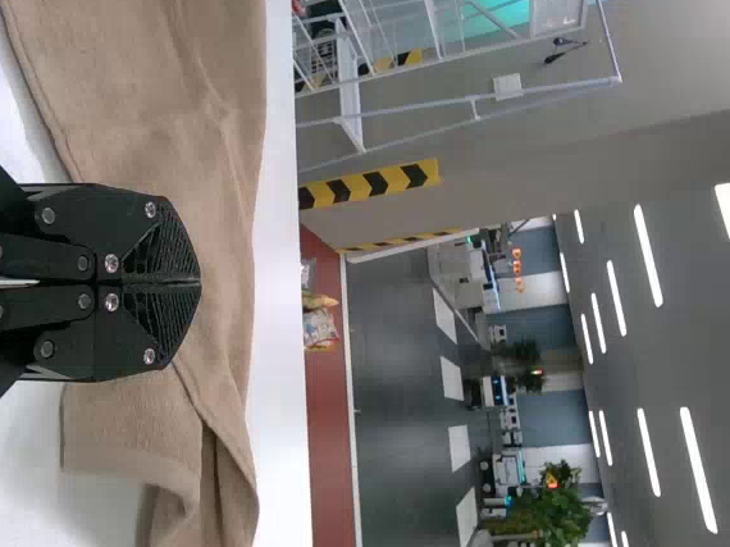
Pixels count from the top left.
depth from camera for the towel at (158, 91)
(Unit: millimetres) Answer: 387
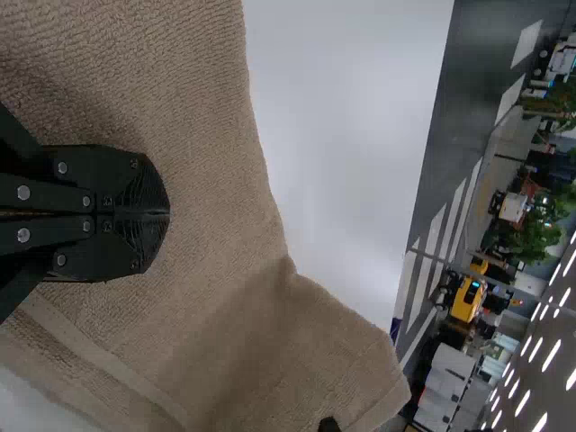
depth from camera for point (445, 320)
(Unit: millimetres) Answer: 8430
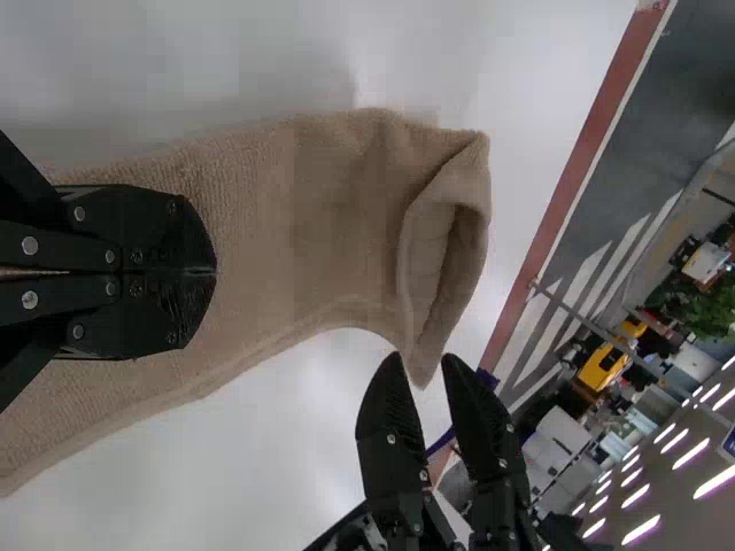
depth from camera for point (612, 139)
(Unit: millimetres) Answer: 2952
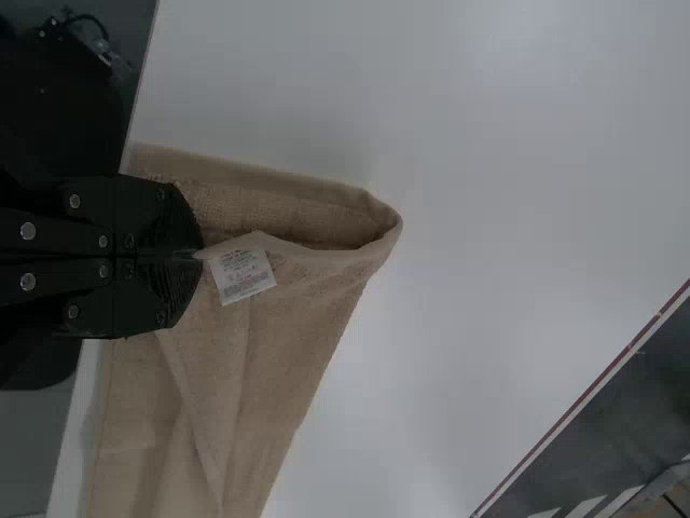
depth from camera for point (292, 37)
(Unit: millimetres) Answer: 201
